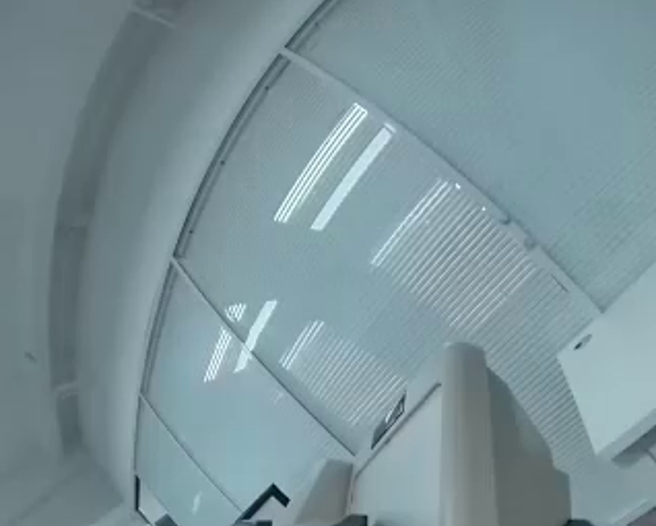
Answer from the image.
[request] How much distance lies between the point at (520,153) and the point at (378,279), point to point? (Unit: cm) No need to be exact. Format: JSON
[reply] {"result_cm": 63}
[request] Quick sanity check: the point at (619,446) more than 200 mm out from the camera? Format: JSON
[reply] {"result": true}
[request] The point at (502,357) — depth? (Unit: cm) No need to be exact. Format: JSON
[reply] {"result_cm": 86}
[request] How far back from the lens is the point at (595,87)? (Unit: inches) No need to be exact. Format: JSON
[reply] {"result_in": 29}
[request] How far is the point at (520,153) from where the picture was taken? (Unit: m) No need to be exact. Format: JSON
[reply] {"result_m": 0.86}
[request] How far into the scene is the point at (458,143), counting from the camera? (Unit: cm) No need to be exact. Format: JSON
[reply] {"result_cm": 97}
